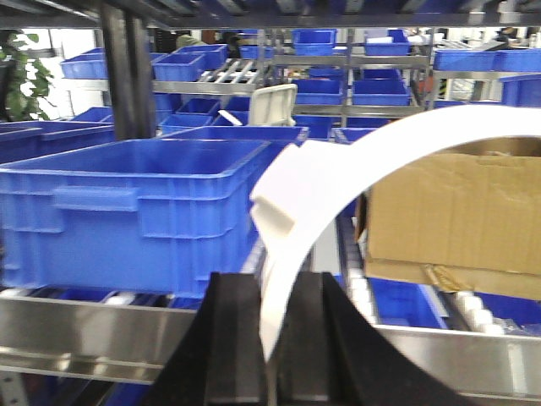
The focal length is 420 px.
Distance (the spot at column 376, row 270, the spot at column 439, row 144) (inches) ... 21.5
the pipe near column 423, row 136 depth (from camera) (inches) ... 4.0
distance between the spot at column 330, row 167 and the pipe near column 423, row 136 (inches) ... 0.9
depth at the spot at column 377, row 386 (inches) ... 2.7
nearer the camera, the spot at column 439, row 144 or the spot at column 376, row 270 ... spot at column 439, row 144
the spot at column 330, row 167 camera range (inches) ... 4.3
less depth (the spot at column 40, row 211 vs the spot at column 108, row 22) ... spot at column 40, row 211
